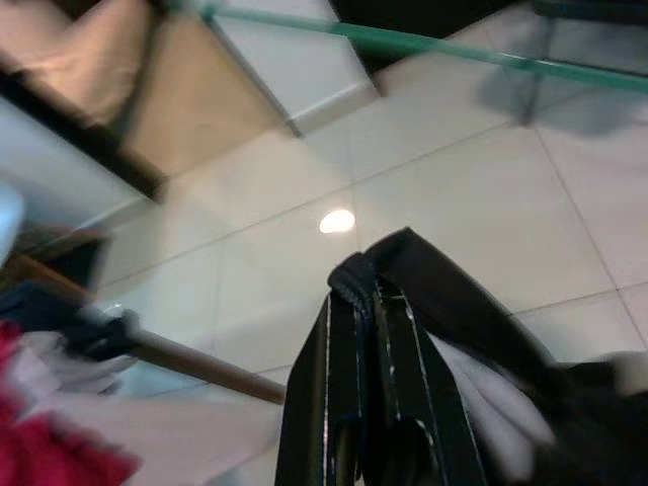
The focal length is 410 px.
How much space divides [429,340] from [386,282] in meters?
0.018

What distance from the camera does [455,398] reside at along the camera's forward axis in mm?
70

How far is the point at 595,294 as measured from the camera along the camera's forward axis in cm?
83.7

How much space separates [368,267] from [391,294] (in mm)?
11

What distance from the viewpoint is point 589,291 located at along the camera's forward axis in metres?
0.845

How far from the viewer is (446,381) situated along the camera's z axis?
0.239 ft

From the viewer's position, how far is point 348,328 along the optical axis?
0.081 metres

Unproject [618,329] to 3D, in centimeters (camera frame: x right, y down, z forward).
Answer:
(57.0, 17.3, 79.1)

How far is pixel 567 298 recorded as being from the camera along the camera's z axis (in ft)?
2.815

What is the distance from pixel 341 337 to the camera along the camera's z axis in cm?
7.9

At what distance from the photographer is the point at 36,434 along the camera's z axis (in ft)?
1.383

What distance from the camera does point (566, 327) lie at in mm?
833

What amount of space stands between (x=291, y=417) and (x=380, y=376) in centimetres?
1.7

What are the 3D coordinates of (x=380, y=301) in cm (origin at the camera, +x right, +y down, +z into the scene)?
(1.2, 1.3, 8.8)

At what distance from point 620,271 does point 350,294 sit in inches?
37.81

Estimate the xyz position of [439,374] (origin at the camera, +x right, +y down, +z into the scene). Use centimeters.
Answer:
(2.1, 2.4, 7.4)
